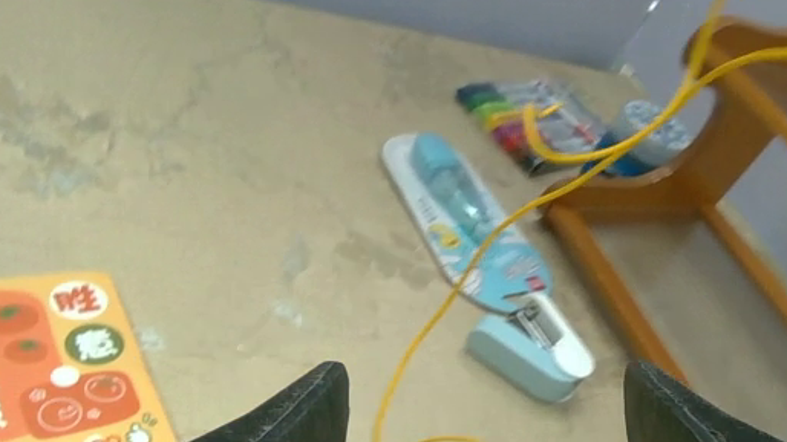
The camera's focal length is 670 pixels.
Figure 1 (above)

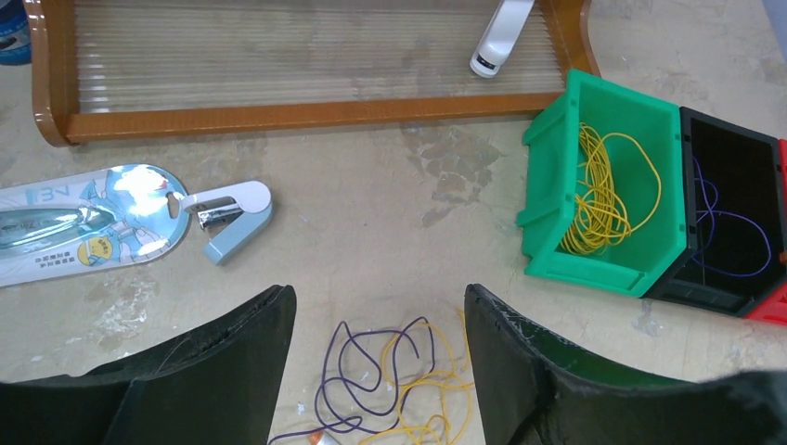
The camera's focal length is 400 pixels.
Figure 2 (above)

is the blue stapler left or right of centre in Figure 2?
left
